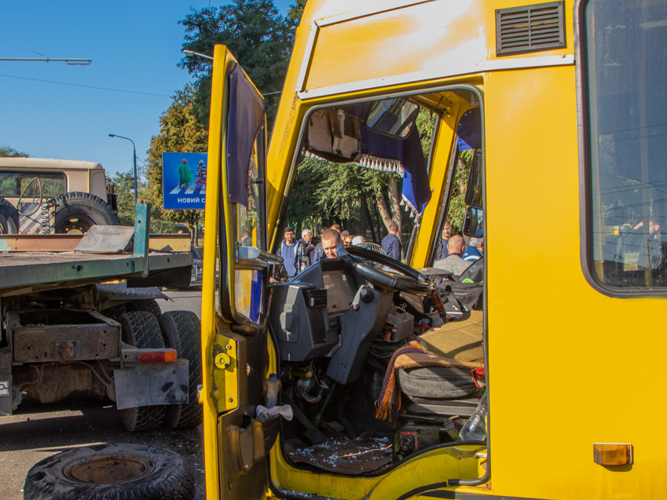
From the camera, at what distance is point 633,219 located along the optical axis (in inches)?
77.4

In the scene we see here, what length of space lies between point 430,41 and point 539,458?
4.52 ft

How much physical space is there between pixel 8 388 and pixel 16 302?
0.67 meters

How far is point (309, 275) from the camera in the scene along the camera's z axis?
127 inches

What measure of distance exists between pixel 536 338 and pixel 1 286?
272 cm

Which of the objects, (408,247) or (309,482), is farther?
(408,247)

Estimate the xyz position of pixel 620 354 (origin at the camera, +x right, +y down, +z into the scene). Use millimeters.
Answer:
(810, 297, 1894)

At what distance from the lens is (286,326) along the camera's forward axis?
297 cm

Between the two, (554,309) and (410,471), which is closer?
(554,309)

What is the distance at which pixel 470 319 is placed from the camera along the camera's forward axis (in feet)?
10.7

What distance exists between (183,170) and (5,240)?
12940 mm

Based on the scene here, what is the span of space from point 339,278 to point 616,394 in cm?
176

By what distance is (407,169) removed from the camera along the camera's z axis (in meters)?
4.08

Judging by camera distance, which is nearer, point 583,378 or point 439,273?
point 583,378

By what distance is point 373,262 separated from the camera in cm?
345

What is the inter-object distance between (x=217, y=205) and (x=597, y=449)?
1.44 meters

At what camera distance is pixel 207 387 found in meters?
2.22

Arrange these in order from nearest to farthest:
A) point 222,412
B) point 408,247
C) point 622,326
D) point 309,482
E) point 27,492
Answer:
1. point 622,326
2. point 222,412
3. point 309,482
4. point 27,492
5. point 408,247

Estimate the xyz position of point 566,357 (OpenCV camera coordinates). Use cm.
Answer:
(68, 31, 195)

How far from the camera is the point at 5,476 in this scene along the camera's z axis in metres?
4.71

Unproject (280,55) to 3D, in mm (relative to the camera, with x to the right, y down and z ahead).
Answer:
(-2121, -7781, 26670)

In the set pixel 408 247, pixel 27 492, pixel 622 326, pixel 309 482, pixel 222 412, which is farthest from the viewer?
pixel 408 247

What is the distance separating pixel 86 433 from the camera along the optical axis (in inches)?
227
